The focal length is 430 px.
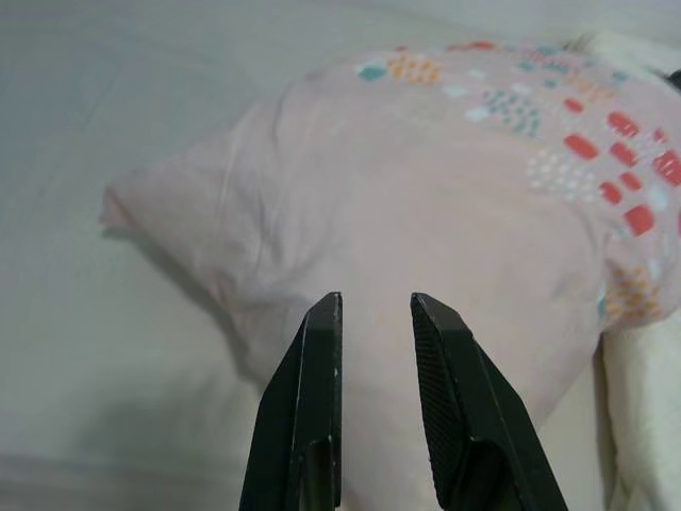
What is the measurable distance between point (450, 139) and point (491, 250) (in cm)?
10.4

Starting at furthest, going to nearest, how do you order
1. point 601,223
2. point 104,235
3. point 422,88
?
1. point 104,235
2. point 422,88
3. point 601,223

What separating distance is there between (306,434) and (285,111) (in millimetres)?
348

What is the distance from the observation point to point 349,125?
36.1 cm

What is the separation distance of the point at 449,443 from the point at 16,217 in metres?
0.558

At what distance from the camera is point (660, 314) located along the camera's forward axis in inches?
14.45

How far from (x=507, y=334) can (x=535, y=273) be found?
5.4 cm

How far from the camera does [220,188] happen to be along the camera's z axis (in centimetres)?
34.1

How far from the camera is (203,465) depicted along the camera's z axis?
350mm

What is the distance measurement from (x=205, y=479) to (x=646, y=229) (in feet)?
1.357

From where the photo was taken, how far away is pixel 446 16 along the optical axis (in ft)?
2.798

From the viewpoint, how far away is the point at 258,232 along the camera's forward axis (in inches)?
12.44

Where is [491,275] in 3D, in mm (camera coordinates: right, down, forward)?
(105, 17, 304)

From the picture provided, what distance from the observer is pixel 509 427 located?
0.071 m

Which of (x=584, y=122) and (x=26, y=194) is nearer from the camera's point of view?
(x=584, y=122)

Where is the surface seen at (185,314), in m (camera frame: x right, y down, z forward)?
(-0.148, 0.061, 0.408)

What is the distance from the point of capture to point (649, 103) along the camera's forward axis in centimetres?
45.6

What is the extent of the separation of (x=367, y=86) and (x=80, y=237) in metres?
0.341

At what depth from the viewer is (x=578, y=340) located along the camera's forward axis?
32.3 centimetres

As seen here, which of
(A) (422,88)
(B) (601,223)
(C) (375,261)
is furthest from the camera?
(A) (422,88)

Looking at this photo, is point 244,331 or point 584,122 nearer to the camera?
point 244,331

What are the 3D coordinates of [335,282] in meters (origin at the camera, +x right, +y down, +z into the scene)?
(-0.004, 0.022, 0.290)

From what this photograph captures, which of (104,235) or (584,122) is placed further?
(104,235)
